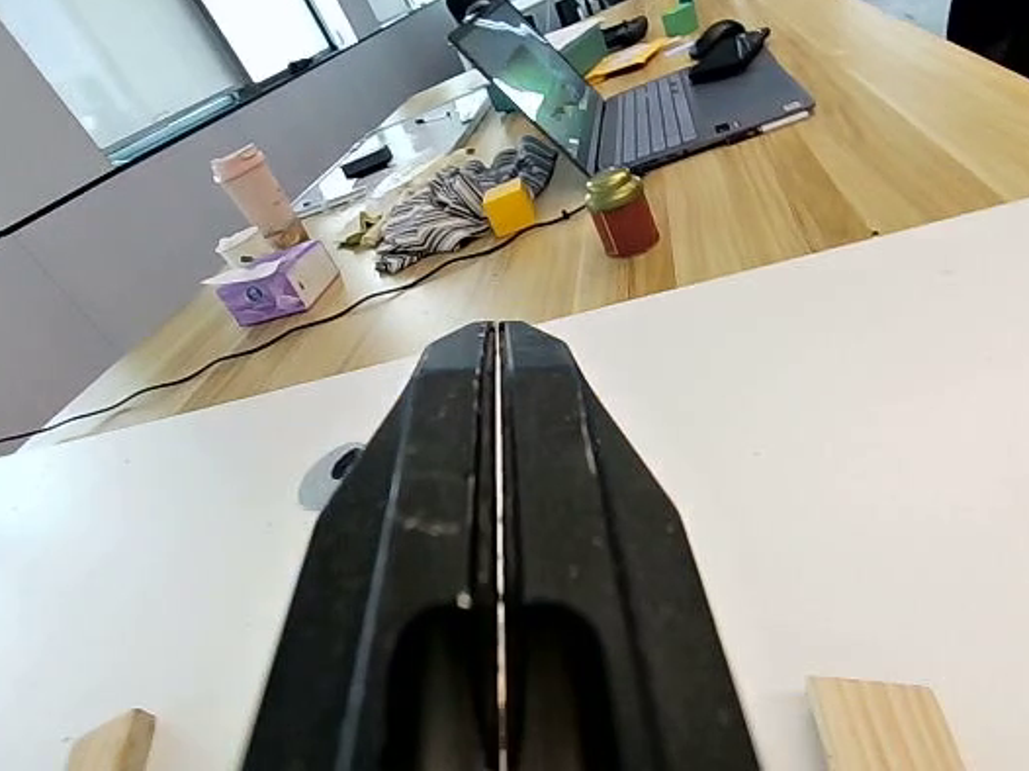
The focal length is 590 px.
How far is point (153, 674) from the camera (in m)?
0.35
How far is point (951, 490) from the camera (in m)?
0.24
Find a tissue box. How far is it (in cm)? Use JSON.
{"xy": [282, 282], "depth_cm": 76.9}
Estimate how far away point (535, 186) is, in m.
0.76
